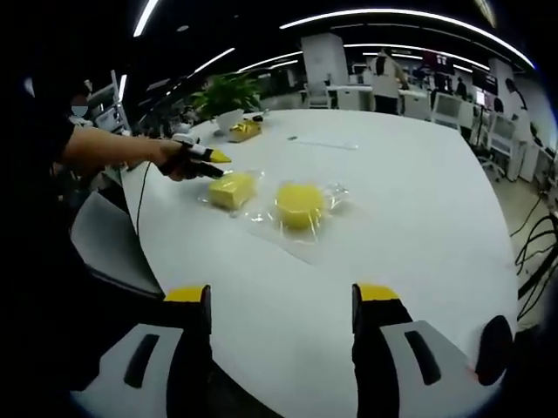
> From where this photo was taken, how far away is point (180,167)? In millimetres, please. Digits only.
404
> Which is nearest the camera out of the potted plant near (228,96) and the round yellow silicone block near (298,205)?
round yellow silicone block
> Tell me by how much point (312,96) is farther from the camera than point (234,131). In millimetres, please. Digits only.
2263
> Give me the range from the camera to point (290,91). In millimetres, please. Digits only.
4673
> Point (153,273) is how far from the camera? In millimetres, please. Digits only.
269
